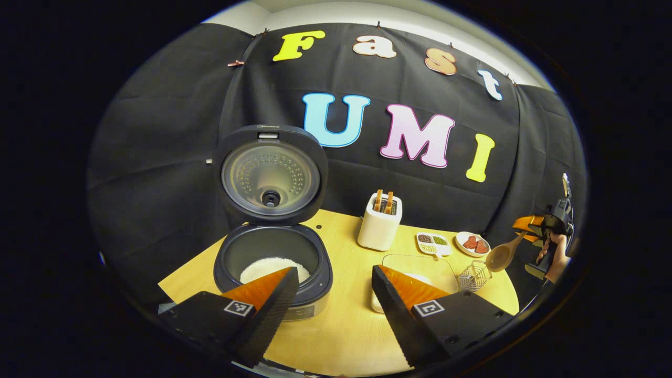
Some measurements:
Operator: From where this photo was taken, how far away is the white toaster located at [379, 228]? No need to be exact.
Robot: Maybe 21 inches.
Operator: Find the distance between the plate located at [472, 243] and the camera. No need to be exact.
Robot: It's roughly 21 inches from the lens.
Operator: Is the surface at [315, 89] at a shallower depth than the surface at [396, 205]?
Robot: Nope
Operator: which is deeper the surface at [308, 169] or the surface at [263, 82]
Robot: I think the surface at [263, 82].
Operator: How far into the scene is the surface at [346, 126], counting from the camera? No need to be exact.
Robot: The depth is 28 inches.
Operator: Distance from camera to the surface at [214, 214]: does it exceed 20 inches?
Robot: Yep
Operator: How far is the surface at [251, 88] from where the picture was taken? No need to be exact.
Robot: About 28 inches.
